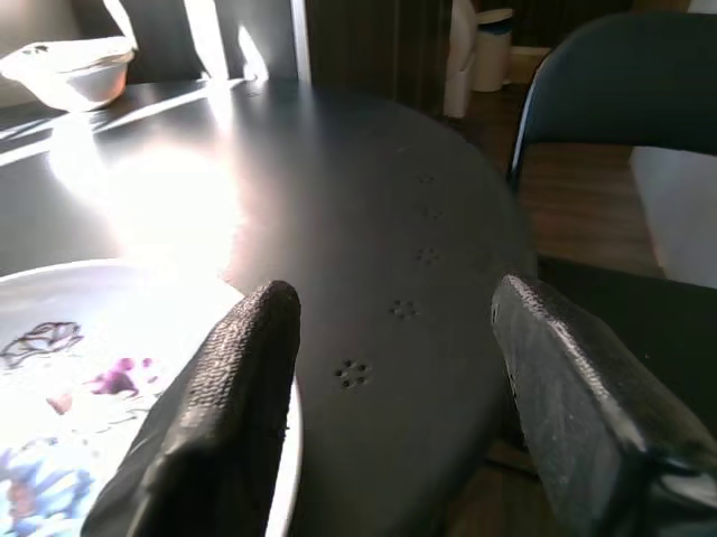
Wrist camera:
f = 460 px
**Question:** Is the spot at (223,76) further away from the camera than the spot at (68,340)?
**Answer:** Yes.

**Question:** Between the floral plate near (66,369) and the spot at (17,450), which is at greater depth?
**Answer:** The floral plate near (66,369).

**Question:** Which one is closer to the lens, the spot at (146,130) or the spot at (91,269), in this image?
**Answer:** The spot at (91,269).

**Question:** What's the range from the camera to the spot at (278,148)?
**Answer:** Roughly 453 mm.

